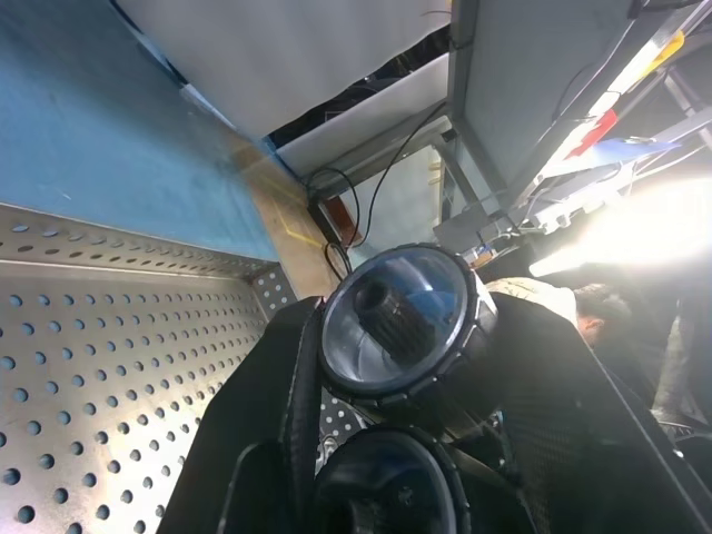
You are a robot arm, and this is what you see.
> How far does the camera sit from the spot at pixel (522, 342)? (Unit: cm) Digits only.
7.6
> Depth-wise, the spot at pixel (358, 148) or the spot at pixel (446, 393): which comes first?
spot at pixel (446, 393)
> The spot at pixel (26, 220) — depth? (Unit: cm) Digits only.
18.4
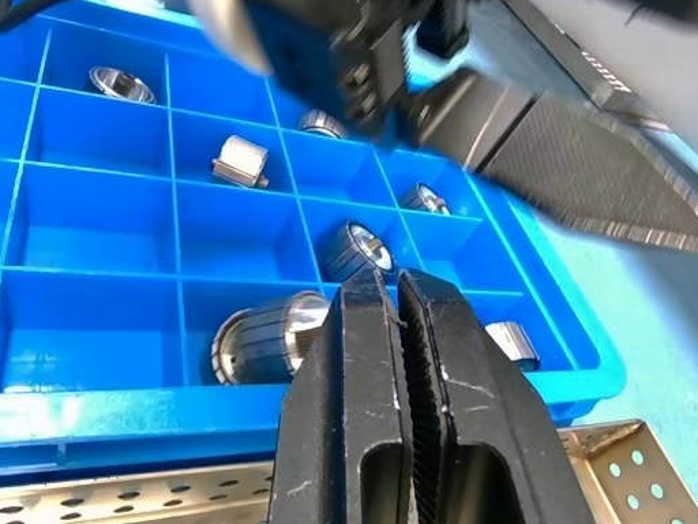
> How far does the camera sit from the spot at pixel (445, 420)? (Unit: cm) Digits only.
6.4
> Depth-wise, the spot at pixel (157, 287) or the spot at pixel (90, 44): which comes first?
spot at pixel (157, 287)
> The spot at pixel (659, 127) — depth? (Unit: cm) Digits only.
61.7
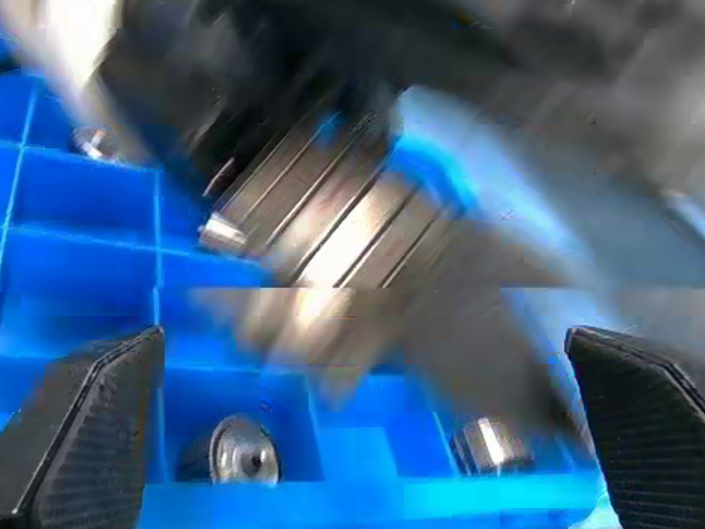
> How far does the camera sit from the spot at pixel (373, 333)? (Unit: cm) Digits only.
9.2
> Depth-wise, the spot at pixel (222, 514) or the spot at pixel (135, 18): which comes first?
spot at pixel (135, 18)
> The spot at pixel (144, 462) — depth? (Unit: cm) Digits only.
8.5
